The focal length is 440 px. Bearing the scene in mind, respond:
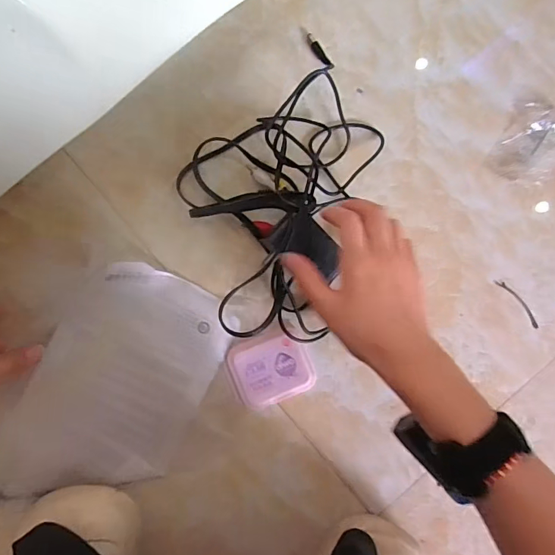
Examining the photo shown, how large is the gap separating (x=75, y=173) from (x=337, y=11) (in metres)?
0.300

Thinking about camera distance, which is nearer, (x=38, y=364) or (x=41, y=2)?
(x=41, y=2)

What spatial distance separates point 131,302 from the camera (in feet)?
1.327

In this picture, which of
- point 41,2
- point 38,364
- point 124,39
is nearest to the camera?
point 41,2

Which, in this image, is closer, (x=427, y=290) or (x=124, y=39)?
(x=124, y=39)

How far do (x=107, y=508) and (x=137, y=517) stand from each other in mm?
31

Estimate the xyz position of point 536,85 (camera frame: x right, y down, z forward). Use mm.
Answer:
(257, -190, 437)

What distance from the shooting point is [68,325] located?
1.324 feet

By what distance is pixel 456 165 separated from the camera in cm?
43.6

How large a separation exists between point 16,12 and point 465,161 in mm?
385

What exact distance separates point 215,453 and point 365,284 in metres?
0.229

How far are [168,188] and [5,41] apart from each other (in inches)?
7.32

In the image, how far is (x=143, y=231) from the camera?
0.419 metres

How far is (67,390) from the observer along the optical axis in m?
0.404

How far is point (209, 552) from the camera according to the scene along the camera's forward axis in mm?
422

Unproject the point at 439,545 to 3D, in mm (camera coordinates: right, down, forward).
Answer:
(155, 257, 424)

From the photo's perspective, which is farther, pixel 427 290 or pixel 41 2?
pixel 427 290

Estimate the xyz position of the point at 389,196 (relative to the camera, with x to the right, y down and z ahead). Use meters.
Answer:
(0.108, -0.078, 0.426)

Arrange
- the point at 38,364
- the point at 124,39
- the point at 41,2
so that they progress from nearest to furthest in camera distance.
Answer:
1. the point at 41,2
2. the point at 124,39
3. the point at 38,364

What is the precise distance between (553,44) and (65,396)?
58.0 centimetres

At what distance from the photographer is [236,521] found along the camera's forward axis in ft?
1.379

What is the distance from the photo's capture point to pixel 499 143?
0.435 m

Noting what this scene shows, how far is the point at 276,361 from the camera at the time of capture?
0.414 m
